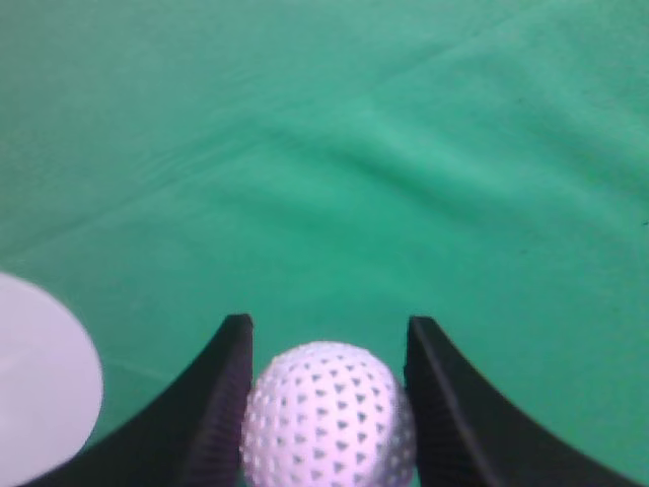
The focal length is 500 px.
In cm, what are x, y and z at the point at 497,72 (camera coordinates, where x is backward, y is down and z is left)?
(-20.9, -6.4, -7.2)

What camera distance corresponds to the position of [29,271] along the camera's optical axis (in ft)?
0.766

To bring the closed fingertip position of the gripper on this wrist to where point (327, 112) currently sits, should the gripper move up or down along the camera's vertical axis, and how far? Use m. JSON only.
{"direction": "up", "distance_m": 0.081}

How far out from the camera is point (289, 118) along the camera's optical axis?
0.215 metres

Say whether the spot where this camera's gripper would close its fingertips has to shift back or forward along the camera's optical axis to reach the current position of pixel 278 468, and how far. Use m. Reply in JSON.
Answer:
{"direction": "back", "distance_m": 0.022}

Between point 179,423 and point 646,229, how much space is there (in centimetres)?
22.0

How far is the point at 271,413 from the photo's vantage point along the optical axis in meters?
0.102

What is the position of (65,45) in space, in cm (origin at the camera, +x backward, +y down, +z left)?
(-21.2, -7.6, 10.9)

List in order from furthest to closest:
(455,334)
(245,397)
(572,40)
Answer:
(455,334) > (572,40) > (245,397)

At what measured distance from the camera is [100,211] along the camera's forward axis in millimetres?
227

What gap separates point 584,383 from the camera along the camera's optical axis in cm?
23.7

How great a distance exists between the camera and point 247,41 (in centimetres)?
20.9

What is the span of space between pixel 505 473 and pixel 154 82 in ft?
0.659

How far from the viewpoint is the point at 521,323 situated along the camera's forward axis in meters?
0.231

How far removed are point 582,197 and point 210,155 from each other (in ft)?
0.536

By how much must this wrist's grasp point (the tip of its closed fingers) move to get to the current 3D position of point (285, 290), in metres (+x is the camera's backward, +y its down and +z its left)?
(-0.111, -0.002, 0.020)

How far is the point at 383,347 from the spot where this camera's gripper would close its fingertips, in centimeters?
12.2

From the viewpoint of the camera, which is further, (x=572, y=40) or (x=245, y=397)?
(x=572, y=40)

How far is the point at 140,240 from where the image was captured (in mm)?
229

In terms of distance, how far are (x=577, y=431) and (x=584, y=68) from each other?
6.61 inches

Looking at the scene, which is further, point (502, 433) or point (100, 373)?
point (100, 373)

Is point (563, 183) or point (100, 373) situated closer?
point (563, 183)

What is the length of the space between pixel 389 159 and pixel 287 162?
0.045 m

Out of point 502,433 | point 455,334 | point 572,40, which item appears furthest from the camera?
point 455,334

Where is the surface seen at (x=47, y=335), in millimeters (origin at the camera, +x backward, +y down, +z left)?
(-236, 51, 130)

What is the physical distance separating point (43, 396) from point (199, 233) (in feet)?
0.366

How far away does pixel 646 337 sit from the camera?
0.758 feet
